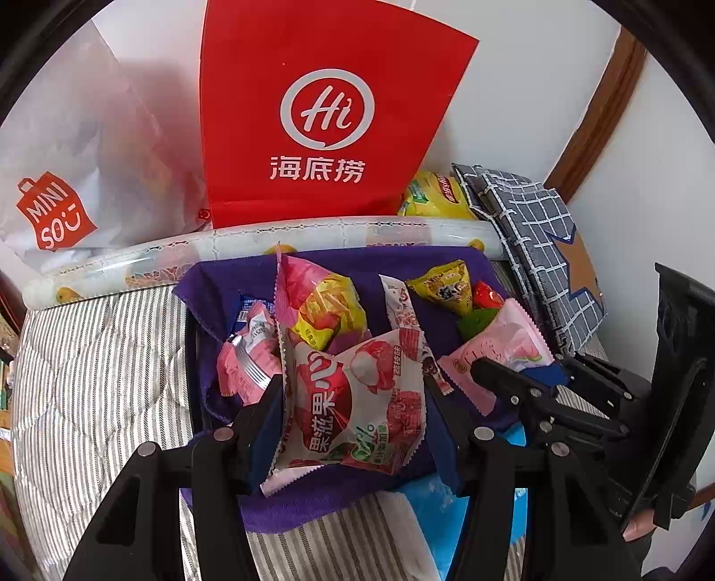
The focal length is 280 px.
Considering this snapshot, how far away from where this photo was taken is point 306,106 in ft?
0.606

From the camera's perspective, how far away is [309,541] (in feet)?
0.480

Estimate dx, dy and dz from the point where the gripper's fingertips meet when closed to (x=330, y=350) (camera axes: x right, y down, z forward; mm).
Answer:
(-15, -6, 59)

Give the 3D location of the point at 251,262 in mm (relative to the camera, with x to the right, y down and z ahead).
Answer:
(-92, -43, 234)

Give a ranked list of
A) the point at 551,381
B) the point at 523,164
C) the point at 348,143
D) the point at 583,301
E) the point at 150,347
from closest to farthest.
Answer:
1. the point at 551,381
2. the point at 150,347
3. the point at 348,143
4. the point at 583,301
5. the point at 523,164

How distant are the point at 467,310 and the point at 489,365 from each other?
0.456 ft

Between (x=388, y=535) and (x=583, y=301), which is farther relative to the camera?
(x=583, y=301)

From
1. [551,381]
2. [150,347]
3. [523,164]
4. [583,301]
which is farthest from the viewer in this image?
[523,164]

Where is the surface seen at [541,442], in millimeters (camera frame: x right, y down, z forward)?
(84, 59, 90)

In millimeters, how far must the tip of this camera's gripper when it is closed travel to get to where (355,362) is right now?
33

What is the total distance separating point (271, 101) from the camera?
6.76 inches

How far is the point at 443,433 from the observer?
8.1cm

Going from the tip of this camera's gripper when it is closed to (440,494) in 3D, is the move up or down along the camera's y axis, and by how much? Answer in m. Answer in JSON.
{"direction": "down", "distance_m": 0.079}

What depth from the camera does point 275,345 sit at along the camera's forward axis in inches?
6.67

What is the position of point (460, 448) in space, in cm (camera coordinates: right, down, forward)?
(3.2, 4.1, 6.9)

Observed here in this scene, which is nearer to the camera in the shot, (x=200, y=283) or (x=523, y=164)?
(x=200, y=283)

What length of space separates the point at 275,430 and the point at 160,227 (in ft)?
0.827

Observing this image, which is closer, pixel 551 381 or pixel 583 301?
pixel 551 381

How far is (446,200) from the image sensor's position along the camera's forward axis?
36.9 centimetres

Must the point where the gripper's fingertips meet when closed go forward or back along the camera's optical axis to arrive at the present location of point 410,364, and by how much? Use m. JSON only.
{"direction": "back", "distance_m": 0.021}

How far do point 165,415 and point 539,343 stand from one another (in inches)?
11.06

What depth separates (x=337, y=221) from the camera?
0.856 feet

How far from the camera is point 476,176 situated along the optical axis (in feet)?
1.209

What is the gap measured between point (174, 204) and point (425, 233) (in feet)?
0.919

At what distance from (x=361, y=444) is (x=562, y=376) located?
14.3 centimetres

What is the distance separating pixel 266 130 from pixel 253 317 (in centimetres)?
16.4

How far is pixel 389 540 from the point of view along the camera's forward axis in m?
0.155
